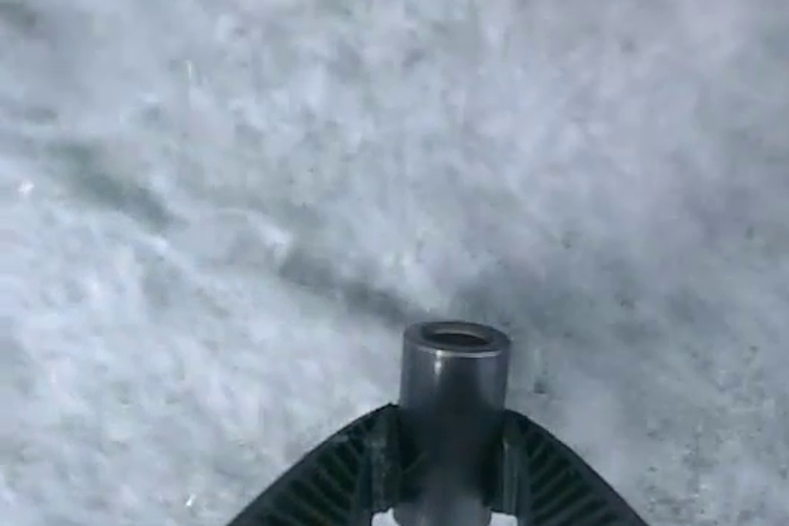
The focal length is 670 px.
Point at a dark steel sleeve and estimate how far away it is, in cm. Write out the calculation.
Location: (455, 362)
Opposite edges: (400, 427), (499, 435)
Span in the image = sqrt((499 - 400)^2 + (435 - 427)^2) = 99 px
Physical span ≈ 1.7 cm
Distance from the camera = focal length * physical span / span in the image = 670 * 1.7 / 99 = 11.5 cm
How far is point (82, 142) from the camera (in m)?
0.117
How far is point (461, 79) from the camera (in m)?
0.115
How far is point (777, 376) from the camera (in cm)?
13.4
